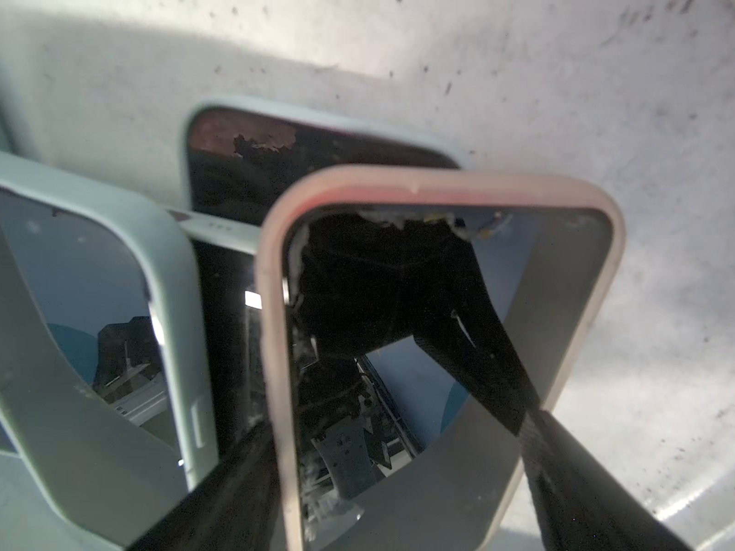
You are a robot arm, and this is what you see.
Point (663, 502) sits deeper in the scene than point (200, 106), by 2.7 cm.
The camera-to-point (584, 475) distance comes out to 6.6 cm.
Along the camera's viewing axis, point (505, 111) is 6.6 cm out.
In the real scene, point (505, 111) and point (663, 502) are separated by 14.3 cm, point to point.
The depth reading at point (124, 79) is 8.1 cm.
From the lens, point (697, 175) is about 6.3 cm away.
